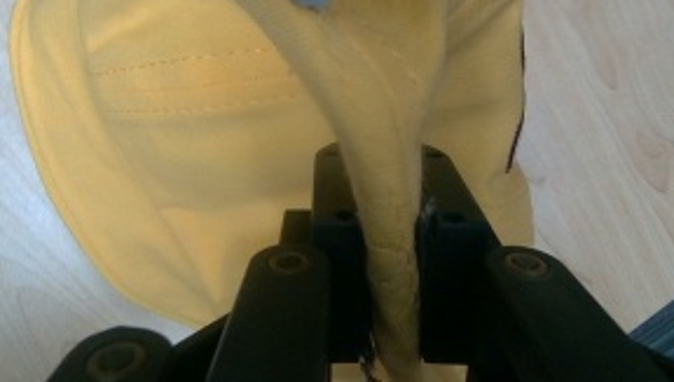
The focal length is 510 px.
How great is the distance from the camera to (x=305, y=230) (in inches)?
3.46

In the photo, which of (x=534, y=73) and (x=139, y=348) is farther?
(x=534, y=73)

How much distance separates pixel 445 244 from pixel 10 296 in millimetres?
203

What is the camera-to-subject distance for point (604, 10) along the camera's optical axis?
0.250 m

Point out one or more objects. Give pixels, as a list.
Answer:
- hat (183, 101)

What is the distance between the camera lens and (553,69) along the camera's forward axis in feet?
0.820

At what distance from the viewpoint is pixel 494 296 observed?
6.9 cm

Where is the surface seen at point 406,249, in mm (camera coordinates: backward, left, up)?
(-83, -11, -9)

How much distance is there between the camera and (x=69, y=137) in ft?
0.625

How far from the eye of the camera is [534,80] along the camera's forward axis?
0.816 feet

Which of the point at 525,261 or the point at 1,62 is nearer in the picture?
the point at 525,261

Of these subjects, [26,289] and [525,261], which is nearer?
[525,261]

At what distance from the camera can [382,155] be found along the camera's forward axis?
8.2 cm

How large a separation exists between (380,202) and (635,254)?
25.7 cm

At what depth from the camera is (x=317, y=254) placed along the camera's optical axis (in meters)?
0.075

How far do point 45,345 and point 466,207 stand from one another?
206 mm

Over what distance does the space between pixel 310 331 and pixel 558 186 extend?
0.770 ft

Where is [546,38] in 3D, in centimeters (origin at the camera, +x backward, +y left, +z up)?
(-24.6, -10.2, 7.4)
